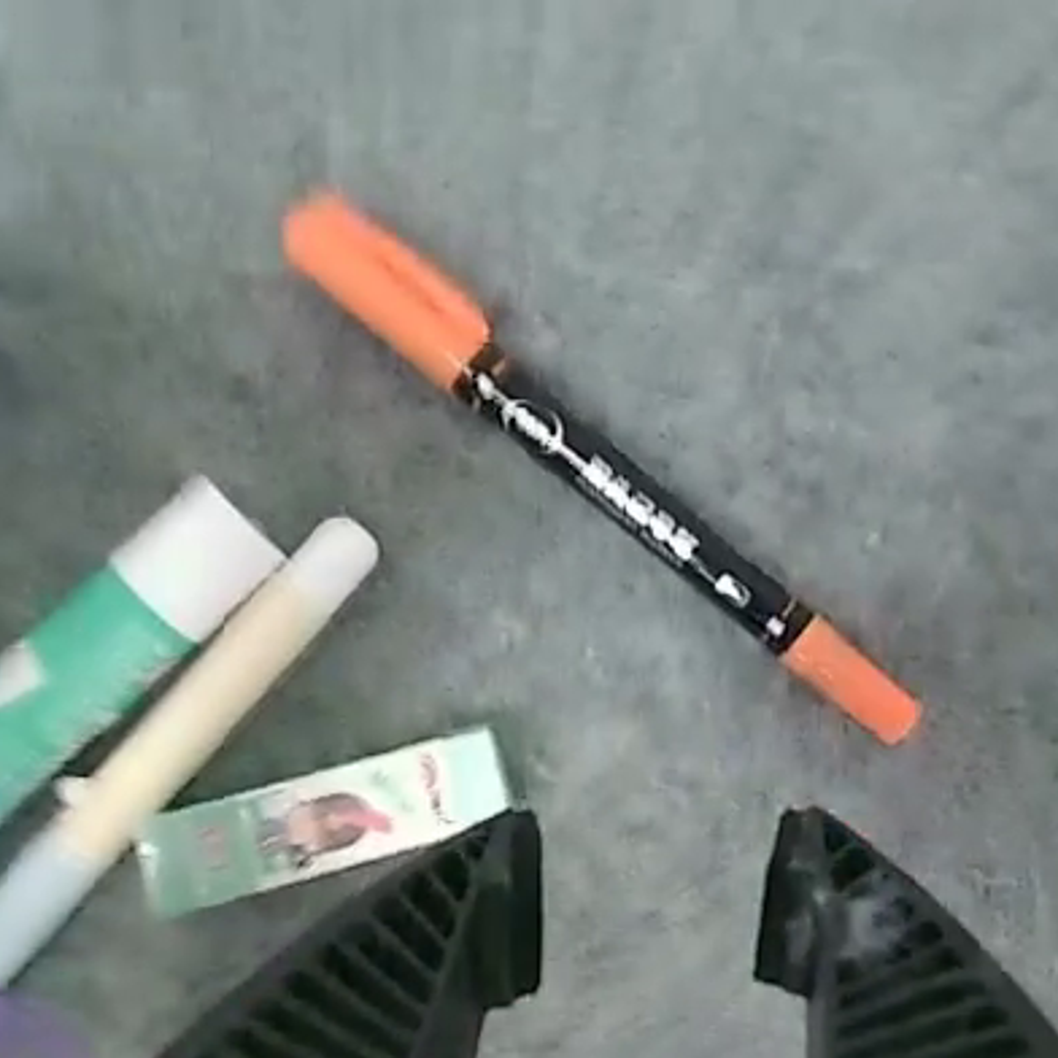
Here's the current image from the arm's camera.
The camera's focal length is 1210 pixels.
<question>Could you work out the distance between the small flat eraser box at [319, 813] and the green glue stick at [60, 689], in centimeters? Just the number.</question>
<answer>4.6</answer>
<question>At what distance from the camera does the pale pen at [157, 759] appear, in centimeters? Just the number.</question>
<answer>20.3</answer>
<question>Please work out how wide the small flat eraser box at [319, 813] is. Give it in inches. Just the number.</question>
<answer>0.7</answer>
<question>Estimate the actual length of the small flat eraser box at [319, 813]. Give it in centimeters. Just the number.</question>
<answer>5.9</answer>
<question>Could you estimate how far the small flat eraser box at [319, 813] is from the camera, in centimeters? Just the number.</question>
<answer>19.6</answer>
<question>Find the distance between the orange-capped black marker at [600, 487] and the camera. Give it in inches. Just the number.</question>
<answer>8.4</answer>
